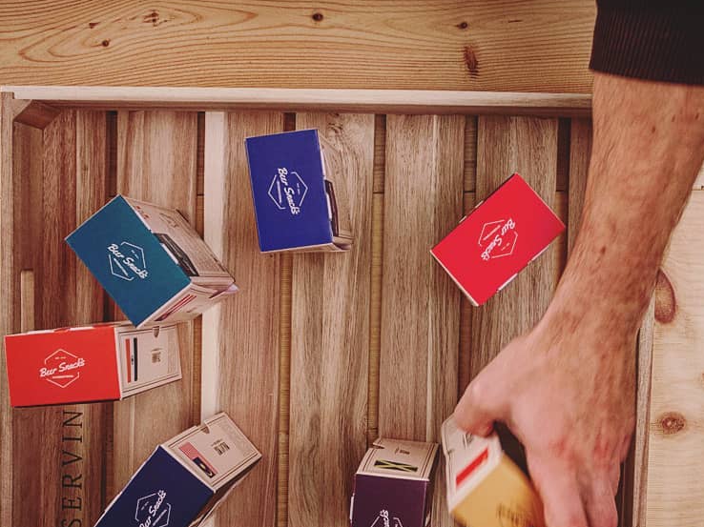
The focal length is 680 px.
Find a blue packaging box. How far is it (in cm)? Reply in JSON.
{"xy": [151, 262], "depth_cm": 42.9}
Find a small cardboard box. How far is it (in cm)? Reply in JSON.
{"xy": [90, 364], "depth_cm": 43.5}
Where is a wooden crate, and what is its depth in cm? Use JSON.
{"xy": [288, 329], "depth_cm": 51.4}
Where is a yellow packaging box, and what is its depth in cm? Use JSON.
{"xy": [493, 494], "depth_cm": 39.3}
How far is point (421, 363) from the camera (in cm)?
50.4
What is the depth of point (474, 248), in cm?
45.5
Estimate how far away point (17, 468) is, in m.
0.484
